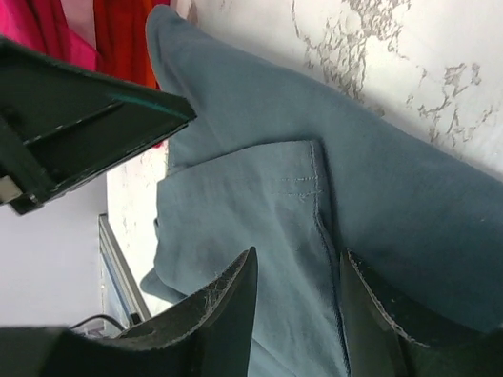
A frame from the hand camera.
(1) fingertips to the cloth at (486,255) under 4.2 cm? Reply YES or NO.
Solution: NO
